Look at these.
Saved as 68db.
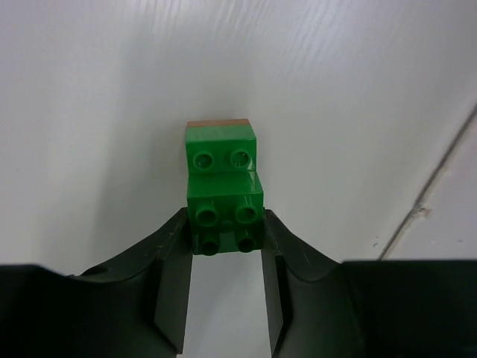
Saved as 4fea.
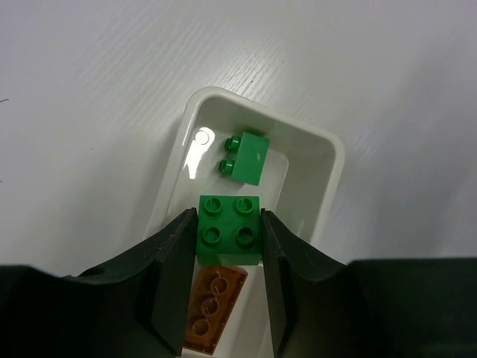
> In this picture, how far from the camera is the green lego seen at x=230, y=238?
roughly 13.6 centimeters
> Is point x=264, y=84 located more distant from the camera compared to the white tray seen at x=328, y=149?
yes
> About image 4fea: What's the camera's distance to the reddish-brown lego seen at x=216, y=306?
roughly 20.7 centimeters
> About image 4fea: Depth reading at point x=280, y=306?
roughly 7.5 centimeters
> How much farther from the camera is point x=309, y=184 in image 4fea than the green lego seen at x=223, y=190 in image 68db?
7.3 centimeters
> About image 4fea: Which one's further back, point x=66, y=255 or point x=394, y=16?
point x=394, y=16
